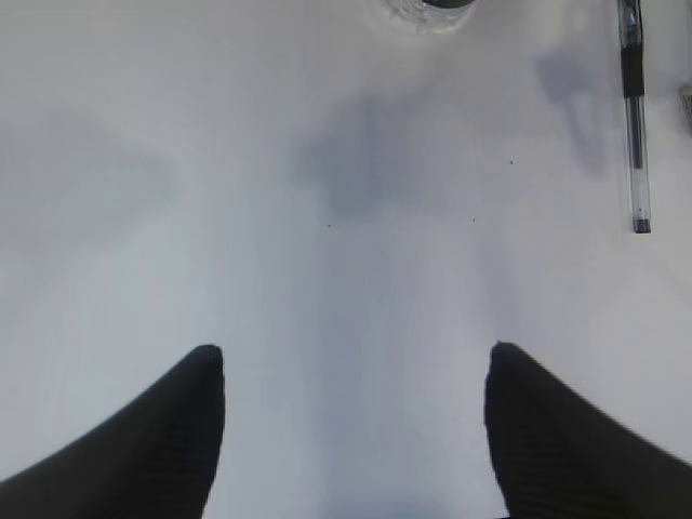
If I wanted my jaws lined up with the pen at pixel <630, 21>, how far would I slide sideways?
The side-to-side move that centers the gripper on the pen at pixel <630, 21> is 16.7 cm right.
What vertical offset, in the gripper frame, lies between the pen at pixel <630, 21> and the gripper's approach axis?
According to the wrist camera, the pen at pixel <630, 21> sits relative to the claw's center line at 8.1 cm up.
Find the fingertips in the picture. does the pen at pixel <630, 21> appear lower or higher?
In the picture, the pen at pixel <630, 21> appears higher than the fingertips.
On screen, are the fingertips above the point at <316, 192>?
No.
